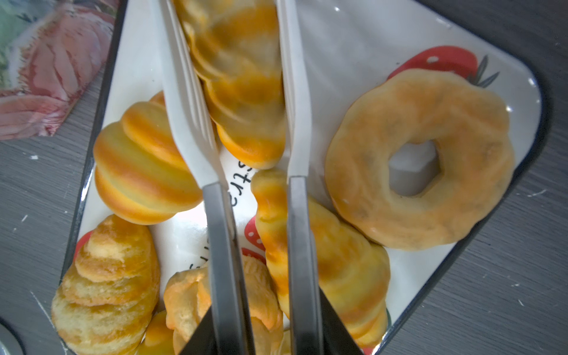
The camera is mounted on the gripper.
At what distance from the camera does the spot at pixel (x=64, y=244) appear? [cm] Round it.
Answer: 18
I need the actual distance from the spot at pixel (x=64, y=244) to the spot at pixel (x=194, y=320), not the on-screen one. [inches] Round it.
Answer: 6
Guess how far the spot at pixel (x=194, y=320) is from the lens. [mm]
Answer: 135
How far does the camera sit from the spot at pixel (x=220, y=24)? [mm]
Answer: 93
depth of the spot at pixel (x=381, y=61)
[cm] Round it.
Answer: 13
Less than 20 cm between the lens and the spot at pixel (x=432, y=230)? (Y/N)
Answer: Y
